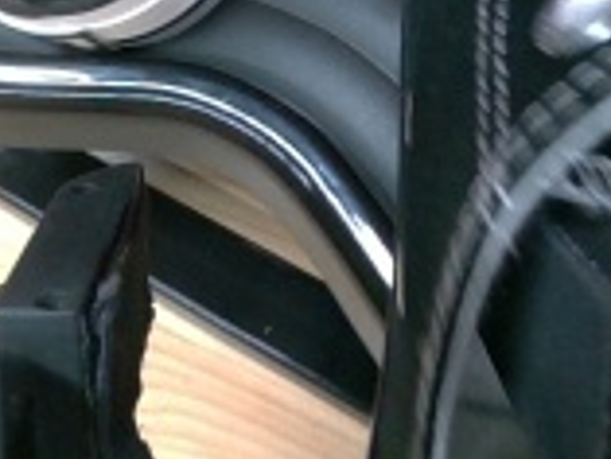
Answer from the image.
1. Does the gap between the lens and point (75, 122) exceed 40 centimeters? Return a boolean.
false
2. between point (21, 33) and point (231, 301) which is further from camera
point (231, 301)
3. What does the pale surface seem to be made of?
Light-coloured wood
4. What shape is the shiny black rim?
The shiny black rim is a smooth curve that bends downward to the right.
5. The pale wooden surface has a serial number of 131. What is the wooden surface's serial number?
The wooden surface's serial number is 131.
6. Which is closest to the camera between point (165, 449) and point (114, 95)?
point (114, 95)
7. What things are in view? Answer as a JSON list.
["curved object with a shiny black rim", "pale wooden surface", "black strip", "black gripper part", "braided cable", "grey curved cable"]
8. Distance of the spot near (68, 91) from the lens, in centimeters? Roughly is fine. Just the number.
18
